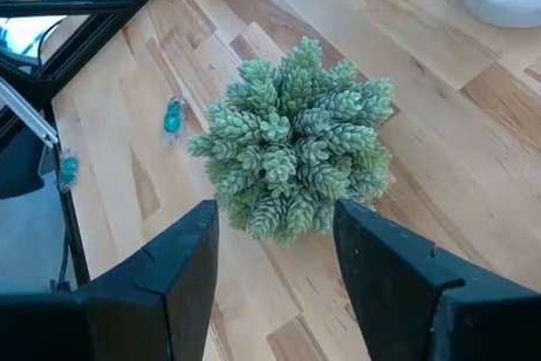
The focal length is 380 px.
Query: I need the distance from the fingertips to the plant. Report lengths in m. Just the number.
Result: 0.146
